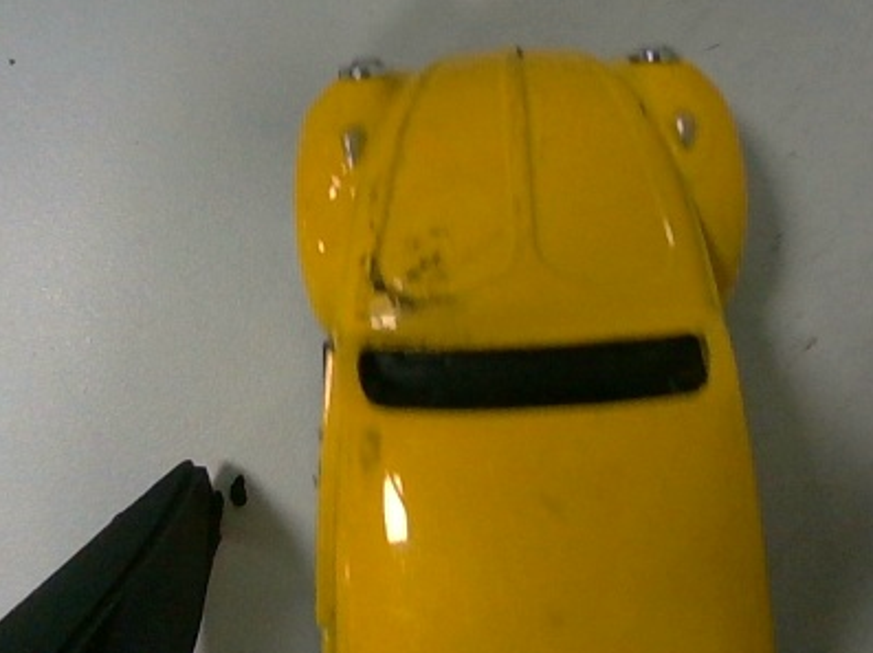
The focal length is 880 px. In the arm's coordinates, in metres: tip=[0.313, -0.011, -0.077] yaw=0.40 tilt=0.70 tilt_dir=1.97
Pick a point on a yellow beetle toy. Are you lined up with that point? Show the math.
Yellow beetle toy: at (533, 421)
Where the gripper would land if it went straight down: (524, 470)
Error right in the image: about -0.001 m
Error up in the image: about 0.005 m
Image right, in the arm's axes = (cos(yaw), sin(yaw)) = (cos(0.40), sin(0.40)) = (0.921, 0.389)
Image up, in the arm's axes = (-sin(yaw), cos(yaw)) = (-0.389, 0.921)
Move = error right * image right + error up * image up = -0.001 * (0.921, 0.389) + 0.005 * (-0.389, 0.921) = (-0.003, 0.004) m
New position = tip + move = (0.313, -0.011) + (-0.003, 0.004) = (0.310, -0.007) m
Length of the move = sqrt((-0.003)^2 + 0.004^2) = 0.005 m
Lined up (within 0.02 m)? 0.005 < 0.02, so yes
